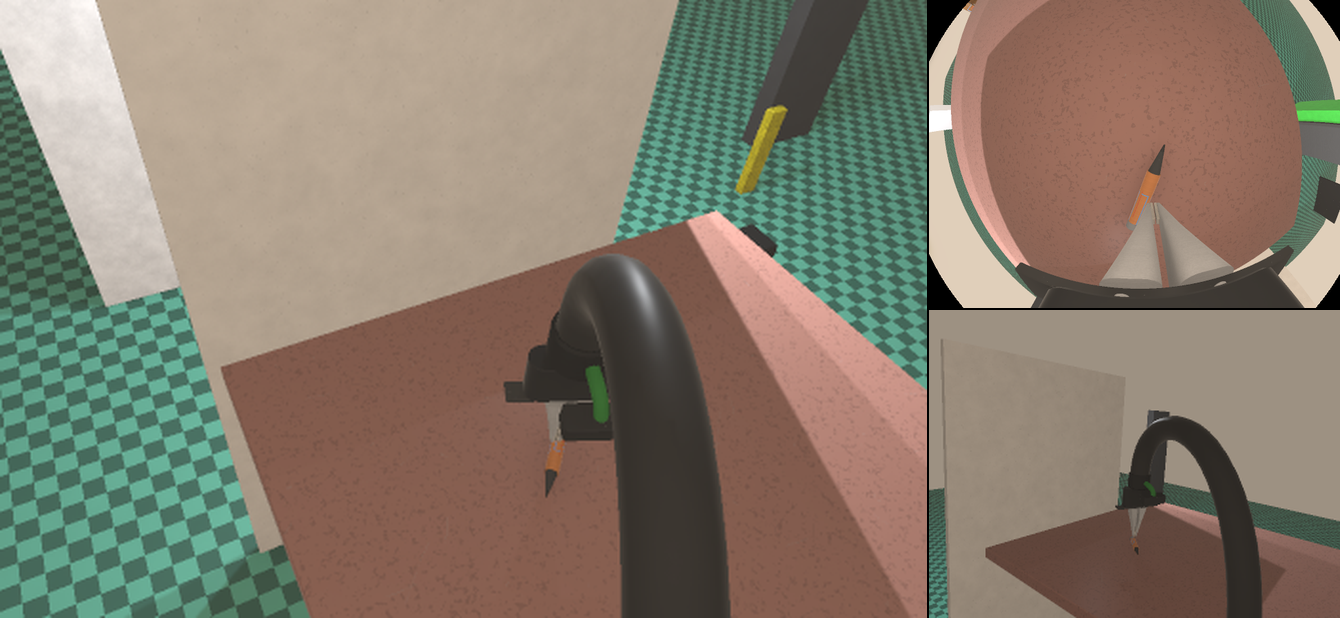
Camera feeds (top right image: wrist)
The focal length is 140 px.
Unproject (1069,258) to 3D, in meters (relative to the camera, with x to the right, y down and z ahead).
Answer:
(-0.124, 0.192, 0.199)

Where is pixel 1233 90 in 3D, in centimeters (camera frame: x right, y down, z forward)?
(12.5, -8.2, 13.9)

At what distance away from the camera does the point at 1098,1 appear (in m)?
0.12

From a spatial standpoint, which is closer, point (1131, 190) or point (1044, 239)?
point (1131, 190)

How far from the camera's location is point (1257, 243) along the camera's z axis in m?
0.18

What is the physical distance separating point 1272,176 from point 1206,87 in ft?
0.58

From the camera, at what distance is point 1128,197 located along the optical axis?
0.17 m

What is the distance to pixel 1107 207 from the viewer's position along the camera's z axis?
173 millimetres

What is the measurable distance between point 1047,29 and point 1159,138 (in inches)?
9.64

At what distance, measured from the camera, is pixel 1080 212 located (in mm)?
178

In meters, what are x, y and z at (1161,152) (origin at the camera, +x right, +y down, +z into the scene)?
(0.028, -0.001, 0.148)

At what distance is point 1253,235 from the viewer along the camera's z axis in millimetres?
173

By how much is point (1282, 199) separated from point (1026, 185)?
0.45 meters

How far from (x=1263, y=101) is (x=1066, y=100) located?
0.875ft

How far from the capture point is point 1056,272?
21.6cm

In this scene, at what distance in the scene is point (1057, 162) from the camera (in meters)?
0.17

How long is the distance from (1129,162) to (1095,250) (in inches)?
6.20

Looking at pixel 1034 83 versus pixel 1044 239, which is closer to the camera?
pixel 1034 83

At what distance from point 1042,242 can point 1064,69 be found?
11.46 inches

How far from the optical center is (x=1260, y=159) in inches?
5.94

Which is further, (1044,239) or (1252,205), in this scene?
(1044,239)
